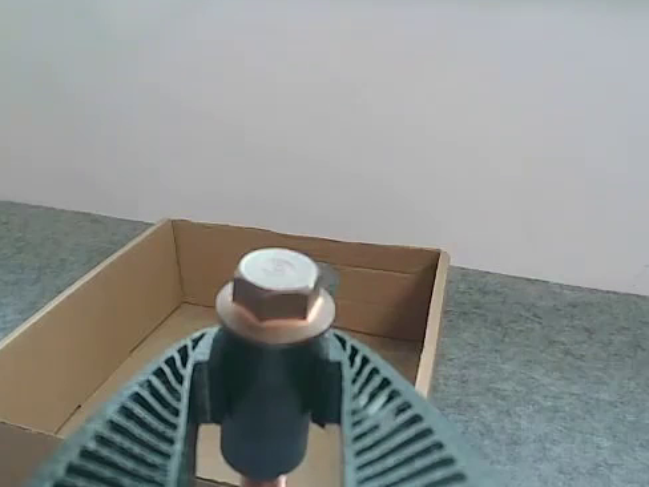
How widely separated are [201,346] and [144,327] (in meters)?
0.276

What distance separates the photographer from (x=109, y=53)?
0.484 m

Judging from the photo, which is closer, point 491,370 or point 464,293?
point 491,370

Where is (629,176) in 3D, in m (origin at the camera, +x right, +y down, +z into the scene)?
(0.205, -0.045, 0.409)

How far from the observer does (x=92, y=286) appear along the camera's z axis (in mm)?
320

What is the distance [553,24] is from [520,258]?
167mm

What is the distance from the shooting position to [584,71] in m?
0.391

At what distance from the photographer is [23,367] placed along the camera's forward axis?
0.276 metres

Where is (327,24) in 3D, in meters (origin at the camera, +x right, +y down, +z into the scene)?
(0.002, -0.155, 0.424)

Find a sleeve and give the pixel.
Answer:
[265,425]

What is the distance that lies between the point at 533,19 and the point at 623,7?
5.2 cm

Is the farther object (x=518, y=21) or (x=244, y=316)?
(x=518, y=21)

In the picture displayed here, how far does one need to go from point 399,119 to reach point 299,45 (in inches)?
3.55

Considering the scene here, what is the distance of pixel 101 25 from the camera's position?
476 millimetres

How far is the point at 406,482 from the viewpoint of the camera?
0.085 meters

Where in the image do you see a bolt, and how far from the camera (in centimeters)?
[275, 284], 10.6 centimeters

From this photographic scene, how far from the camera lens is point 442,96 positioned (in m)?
0.424

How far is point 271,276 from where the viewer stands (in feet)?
0.356

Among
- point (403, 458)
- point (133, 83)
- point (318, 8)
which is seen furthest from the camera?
point (133, 83)
